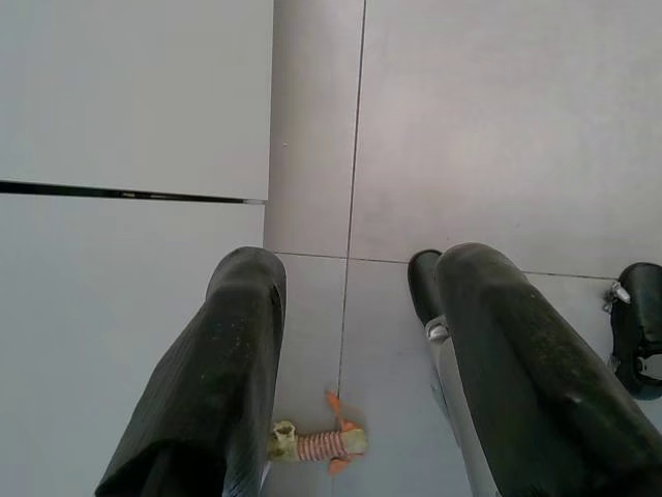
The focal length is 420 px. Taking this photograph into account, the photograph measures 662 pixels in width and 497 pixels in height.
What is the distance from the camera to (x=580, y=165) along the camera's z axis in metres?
0.596

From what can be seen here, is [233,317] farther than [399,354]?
No

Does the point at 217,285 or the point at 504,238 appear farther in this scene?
the point at 504,238

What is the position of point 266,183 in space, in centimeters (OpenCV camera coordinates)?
(-8.9, -8.3, 55.0)

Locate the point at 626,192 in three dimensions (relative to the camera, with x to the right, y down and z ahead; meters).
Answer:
(0.413, -0.079, 0.593)

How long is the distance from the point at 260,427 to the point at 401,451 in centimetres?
67.0

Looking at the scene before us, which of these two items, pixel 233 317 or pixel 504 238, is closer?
pixel 233 317

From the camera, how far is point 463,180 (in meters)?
0.618

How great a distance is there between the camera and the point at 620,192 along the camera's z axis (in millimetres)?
594

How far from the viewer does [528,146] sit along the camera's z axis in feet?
1.973

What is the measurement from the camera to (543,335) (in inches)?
2.54

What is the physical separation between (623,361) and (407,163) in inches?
16.82

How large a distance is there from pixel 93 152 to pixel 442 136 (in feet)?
1.613

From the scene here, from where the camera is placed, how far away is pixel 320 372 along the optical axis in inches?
26.43

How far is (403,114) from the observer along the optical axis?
24.34 inches

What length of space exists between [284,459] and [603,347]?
0.505 meters

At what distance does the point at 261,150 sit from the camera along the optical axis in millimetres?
517

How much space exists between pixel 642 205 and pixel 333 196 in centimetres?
44.1

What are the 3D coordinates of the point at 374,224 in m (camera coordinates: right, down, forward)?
(0.061, -0.035, 0.642)

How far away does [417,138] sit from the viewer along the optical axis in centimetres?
61.9

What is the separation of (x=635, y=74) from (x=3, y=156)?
0.710 metres
